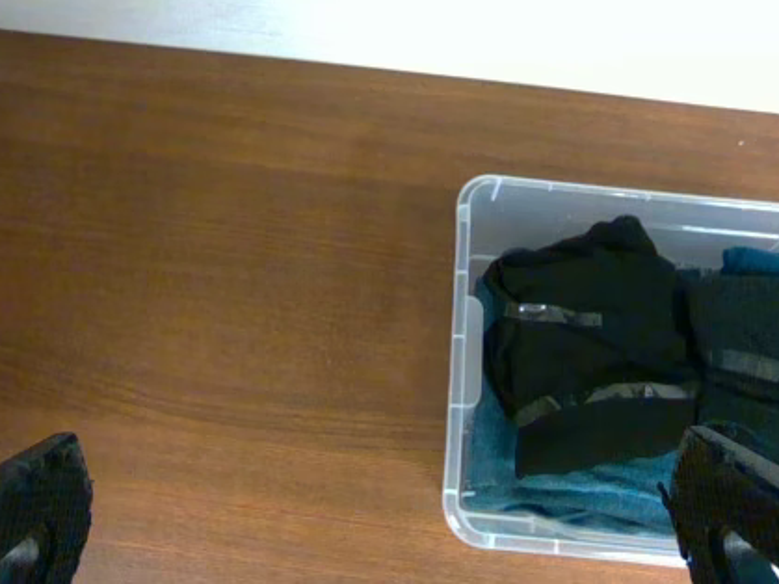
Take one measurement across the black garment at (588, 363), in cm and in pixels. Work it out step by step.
Real size ≈ 17.0 cm
Edge pixels: (563, 242), (609, 462)
Size in the image = √((609 − 563)² + (462 − 242)²) = 225 px
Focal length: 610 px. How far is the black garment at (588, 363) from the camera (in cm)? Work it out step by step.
Depth = focal length × real size ÷ size in the image = 610 × 17.0 ÷ 225 = 46.1 cm
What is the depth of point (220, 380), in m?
0.559
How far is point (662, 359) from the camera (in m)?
0.445
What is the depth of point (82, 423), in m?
0.542
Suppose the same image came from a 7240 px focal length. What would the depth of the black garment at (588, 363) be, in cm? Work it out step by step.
Depth = focal length × real size ÷ size in the image = 7240 × 17.0 ÷ 225 = 547.0 cm
